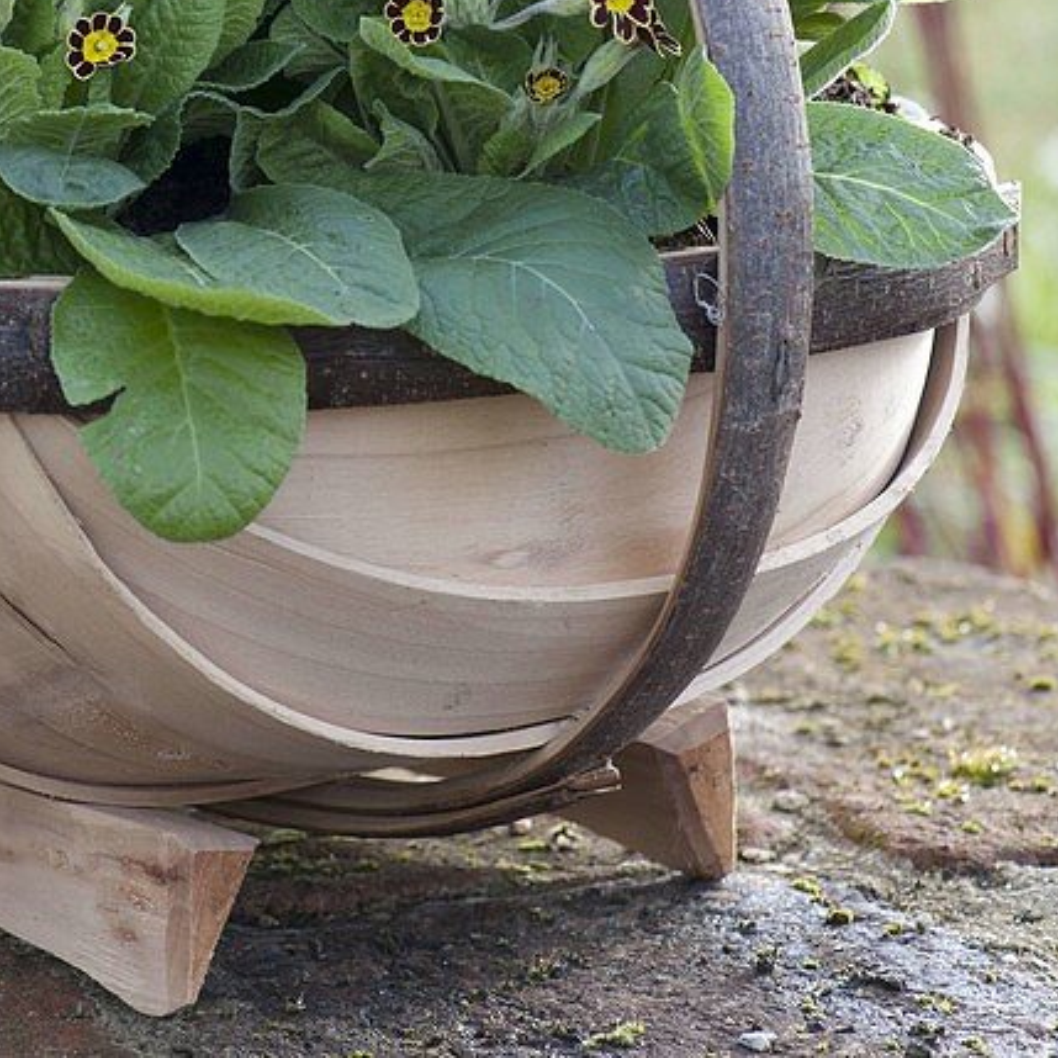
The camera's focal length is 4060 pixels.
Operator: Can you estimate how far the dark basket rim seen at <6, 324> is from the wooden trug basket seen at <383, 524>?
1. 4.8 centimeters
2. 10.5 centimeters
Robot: 2
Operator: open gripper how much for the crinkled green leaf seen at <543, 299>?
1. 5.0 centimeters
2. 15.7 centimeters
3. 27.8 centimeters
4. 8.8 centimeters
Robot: 1
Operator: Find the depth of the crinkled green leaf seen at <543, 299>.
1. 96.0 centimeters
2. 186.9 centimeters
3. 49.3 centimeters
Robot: 1
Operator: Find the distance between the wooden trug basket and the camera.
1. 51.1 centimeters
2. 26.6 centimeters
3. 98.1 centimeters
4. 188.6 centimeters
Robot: 3
